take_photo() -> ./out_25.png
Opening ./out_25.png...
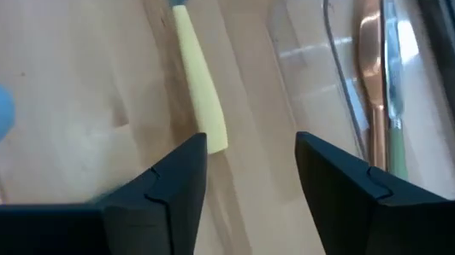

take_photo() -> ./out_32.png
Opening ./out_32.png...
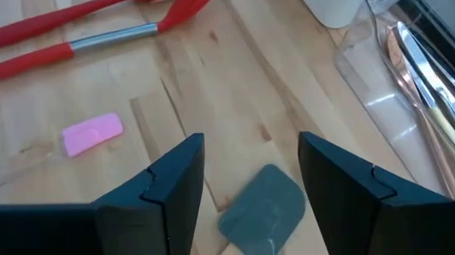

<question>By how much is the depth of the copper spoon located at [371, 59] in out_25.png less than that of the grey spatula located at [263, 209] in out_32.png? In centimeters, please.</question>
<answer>4.1 centimetres</answer>
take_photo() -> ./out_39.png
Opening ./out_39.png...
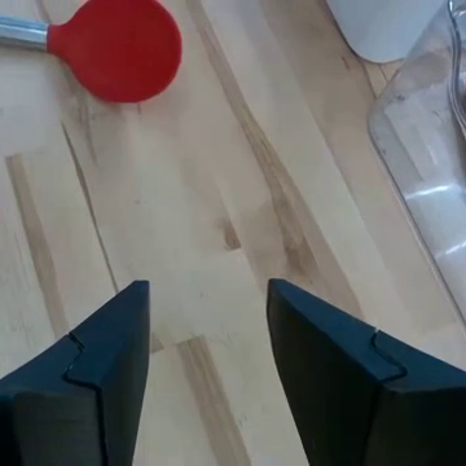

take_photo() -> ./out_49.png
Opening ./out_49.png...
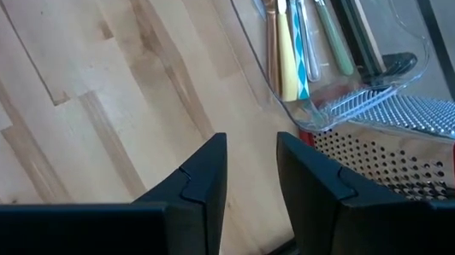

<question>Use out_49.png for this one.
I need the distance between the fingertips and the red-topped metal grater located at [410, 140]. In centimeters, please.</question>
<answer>about 16.5 centimetres</answer>
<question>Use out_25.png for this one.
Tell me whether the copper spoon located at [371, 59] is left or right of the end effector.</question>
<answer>right</answer>
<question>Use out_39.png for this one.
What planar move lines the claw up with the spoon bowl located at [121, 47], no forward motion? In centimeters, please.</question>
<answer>left: 4.7 centimetres and up: 7.2 centimetres</answer>
